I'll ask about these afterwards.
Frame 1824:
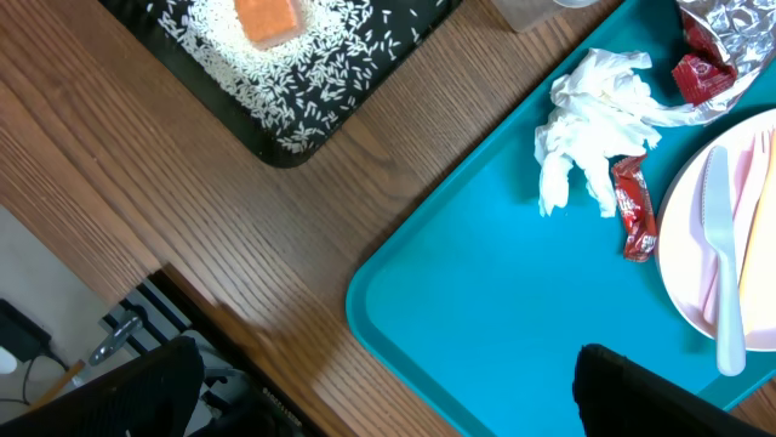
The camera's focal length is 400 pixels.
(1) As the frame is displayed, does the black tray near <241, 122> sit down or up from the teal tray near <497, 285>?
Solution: Up
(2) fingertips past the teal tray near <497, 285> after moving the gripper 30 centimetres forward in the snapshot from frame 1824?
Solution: Yep
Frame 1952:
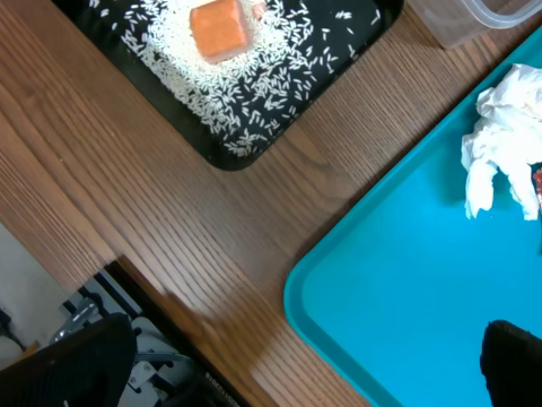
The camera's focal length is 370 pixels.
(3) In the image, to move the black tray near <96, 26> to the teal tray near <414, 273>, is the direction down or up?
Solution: Down
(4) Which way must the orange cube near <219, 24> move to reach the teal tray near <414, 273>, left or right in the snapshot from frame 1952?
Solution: Right
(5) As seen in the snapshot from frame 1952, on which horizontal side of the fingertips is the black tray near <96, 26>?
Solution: Left
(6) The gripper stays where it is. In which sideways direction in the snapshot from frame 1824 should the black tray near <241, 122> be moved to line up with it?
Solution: Right
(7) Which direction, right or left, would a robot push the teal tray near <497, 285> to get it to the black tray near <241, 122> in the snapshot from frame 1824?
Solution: Left
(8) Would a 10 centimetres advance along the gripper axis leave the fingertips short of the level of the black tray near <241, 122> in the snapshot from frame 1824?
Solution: Yep
